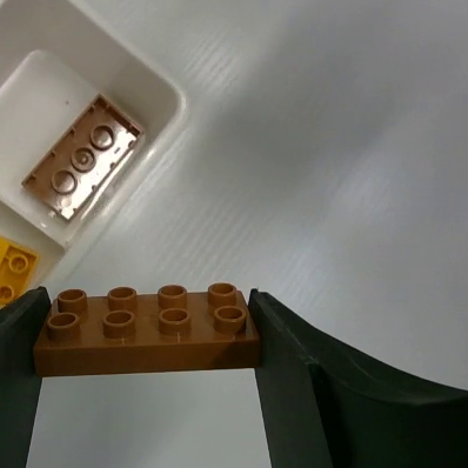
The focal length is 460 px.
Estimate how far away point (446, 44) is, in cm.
30.2
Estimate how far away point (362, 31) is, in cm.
29.0
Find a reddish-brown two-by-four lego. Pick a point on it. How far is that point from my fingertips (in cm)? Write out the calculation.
Where the fingertips would meet: pixel (149, 301), depth ≈ 14.9 cm
Reddish-brown two-by-four lego: pixel (125, 331), depth ≈ 12.9 cm
Forward = object depth - fingertip depth = 12.9 - 14.9 = -2.0 cm
Right of the fingertips ≈ -0.6 cm
Down from the fingertips ≈ 0.6 cm
Straight-line distance = √(forward² + right² + down²) = √((-2.0)² + (-0.6)² + 0.6²) = 2.2 cm
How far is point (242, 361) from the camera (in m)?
0.130
